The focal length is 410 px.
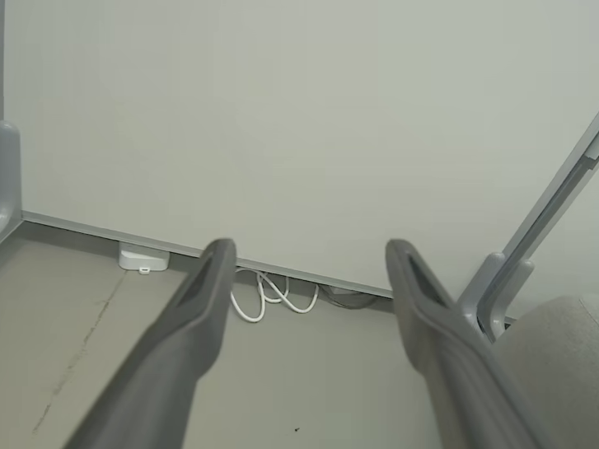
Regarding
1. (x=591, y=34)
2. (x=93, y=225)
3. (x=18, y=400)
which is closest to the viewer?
(x=18, y=400)

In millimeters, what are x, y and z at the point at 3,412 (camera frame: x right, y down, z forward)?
(-383, 244, 530)

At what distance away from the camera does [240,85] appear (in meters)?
0.639

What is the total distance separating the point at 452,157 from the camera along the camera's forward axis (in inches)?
28.23

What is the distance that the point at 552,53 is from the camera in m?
0.623

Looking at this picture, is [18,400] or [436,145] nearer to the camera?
[18,400]

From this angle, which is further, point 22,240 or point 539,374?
point 22,240

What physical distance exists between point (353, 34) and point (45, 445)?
27.66 inches

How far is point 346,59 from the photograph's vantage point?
0.622 m

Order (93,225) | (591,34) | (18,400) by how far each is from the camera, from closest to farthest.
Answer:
(18,400)
(591,34)
(93,225)

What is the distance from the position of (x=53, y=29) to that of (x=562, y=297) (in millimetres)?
864

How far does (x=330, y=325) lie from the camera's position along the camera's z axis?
84.7 cm

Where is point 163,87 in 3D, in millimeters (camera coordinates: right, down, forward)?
(-211, -214, 638)

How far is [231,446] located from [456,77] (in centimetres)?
66.6

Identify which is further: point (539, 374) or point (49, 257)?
point (49, 257)

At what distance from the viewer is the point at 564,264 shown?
0.866 metres

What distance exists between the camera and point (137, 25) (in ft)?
1.936

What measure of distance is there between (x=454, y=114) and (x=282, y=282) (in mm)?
503

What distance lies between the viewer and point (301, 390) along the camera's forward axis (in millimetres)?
694

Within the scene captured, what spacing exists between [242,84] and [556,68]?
52.1 cm

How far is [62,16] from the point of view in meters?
0.581

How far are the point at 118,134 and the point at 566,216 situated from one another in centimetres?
87.2

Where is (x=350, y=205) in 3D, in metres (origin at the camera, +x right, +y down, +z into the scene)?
(0.100, -0.036, 0.763)
